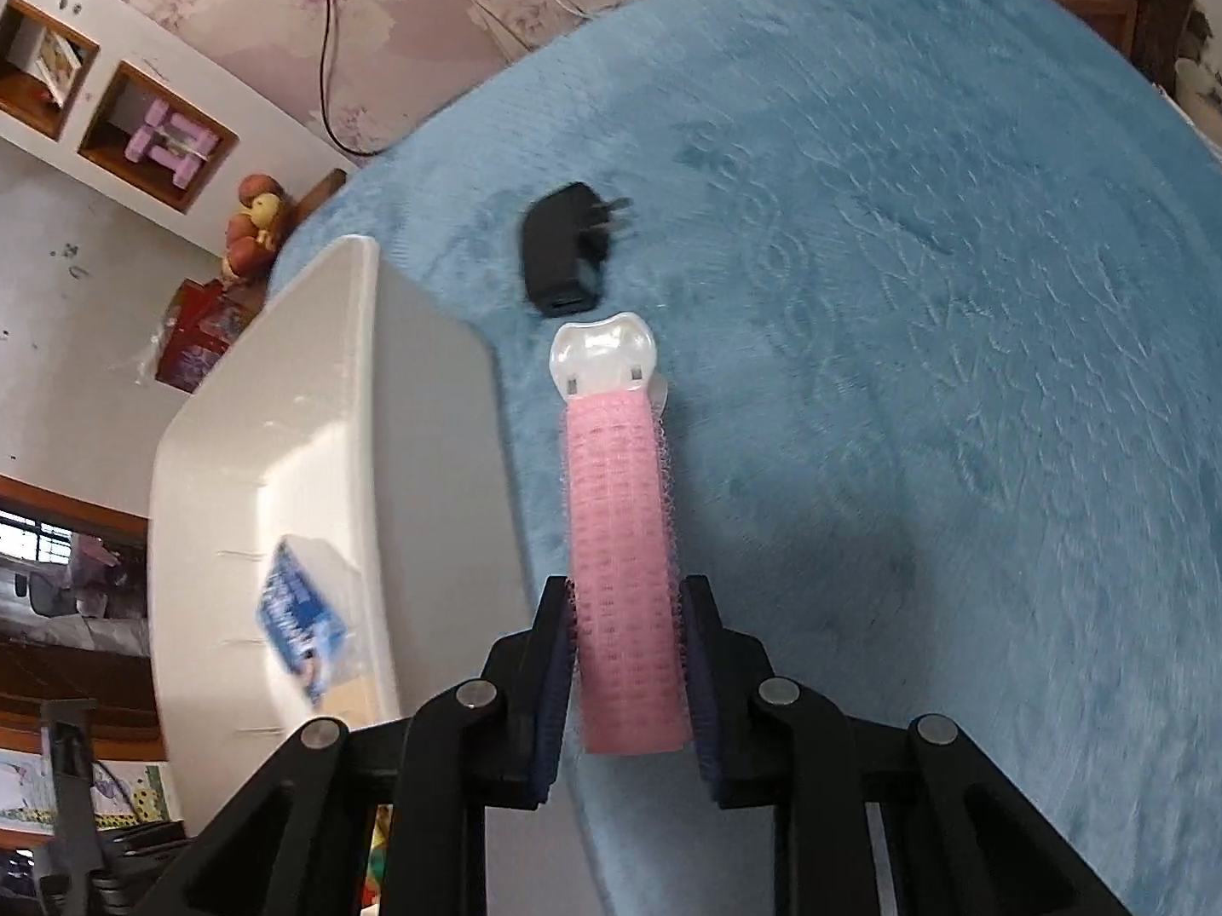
Find the distance between the pink hair roller near (620, 536) and the black charger plug near (565, 250). In m, please. Leave out the unit.

0.137

Find the distance between the blue quilted cloth near (961, 279) and the bin near (296, 451). In m, please. Leave out the unit.

0.369

Could you tell me the width of the pink hair roller? In m, please. Leave out the unit.

0.024

What's the camera's distance to the pink hair roller? In m, please. Leave out the unit.

0.120

